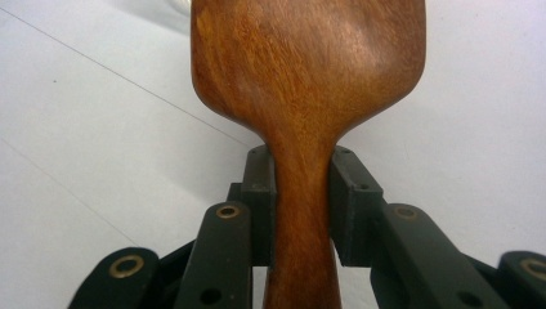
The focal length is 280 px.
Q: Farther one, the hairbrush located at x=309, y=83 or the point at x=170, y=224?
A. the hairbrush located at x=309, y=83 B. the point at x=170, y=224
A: B.
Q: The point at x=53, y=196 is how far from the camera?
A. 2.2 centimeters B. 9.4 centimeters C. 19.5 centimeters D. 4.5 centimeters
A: C.
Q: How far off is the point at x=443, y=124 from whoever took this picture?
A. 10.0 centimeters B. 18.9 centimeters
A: B.
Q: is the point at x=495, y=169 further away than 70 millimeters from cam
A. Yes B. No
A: A.
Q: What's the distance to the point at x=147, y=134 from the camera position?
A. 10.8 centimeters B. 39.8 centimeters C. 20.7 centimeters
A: C.
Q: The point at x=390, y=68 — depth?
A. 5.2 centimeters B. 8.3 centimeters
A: B.
